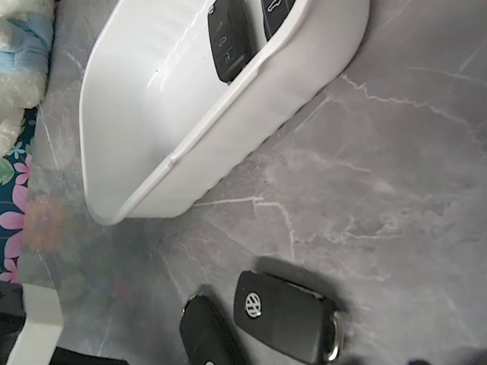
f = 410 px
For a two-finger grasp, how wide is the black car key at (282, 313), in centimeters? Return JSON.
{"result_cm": 3.5}
